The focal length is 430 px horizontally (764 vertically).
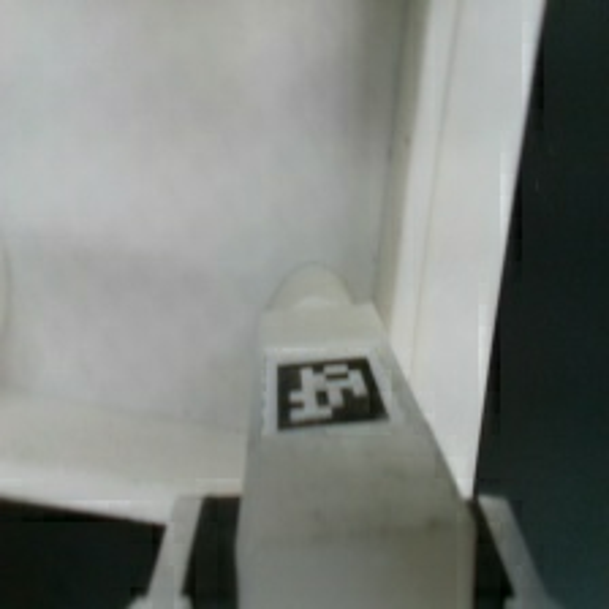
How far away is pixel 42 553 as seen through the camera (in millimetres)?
159

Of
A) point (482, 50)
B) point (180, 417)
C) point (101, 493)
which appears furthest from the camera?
point (180, 417)

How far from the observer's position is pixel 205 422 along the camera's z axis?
0.489 ft

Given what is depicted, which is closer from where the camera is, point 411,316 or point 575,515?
point 411,316

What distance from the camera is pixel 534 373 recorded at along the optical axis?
14.9 centimetres

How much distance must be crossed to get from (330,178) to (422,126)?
3.5 centimetres

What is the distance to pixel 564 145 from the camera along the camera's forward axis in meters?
0.138

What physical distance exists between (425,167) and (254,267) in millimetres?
58

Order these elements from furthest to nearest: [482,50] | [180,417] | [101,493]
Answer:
[180,417]
[101,493]
[482,50]

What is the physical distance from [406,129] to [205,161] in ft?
0.205

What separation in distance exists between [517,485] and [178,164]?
5.23 inches

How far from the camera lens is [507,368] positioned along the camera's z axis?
0.148 meters

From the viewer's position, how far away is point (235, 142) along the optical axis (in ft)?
0.445

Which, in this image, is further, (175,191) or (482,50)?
(175,191)

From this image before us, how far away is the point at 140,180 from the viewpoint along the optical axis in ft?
0.450

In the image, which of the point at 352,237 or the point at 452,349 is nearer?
the point at 452,349

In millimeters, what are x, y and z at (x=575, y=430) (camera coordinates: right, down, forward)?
(94, 26, 152)

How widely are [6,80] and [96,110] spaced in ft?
0.091

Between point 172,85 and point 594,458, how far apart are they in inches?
6.34

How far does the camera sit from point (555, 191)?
14.0 cm

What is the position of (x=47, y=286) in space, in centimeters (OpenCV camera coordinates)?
(-8.6, -0.2, 14.2)

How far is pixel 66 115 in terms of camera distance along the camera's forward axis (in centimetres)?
13.4

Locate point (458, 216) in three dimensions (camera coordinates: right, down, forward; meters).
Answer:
(0.040, -0.012, 0.114)
